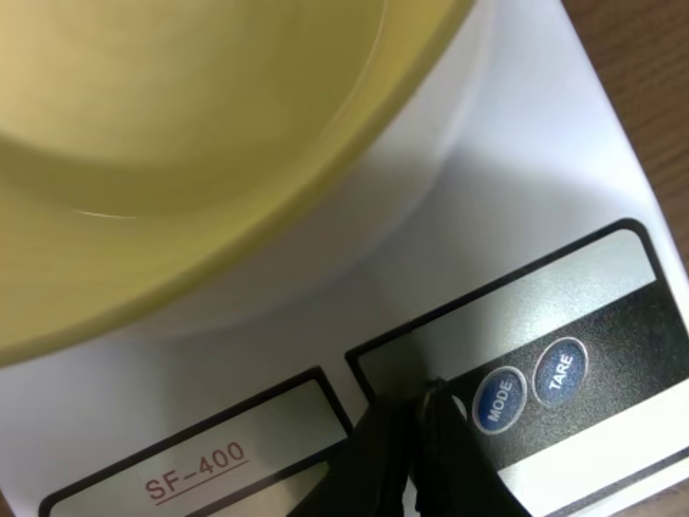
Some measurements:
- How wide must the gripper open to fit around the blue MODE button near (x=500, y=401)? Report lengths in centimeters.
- 1.4 centimetres
